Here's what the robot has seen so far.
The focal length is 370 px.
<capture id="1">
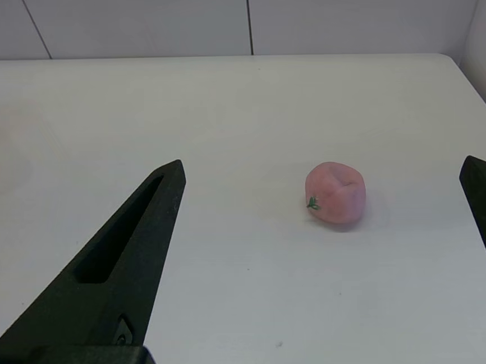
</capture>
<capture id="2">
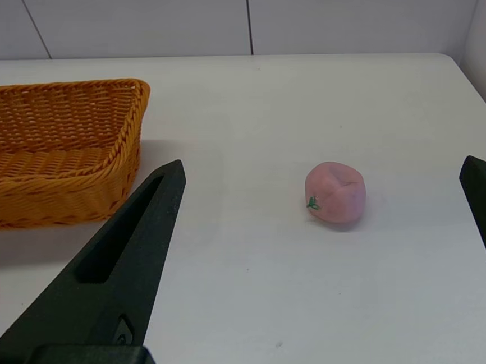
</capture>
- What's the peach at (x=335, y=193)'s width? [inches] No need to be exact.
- about 2 inches
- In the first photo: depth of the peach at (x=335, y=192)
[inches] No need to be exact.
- about 14 inches
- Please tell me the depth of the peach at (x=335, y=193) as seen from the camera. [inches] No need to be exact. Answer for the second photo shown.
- about 14 inches
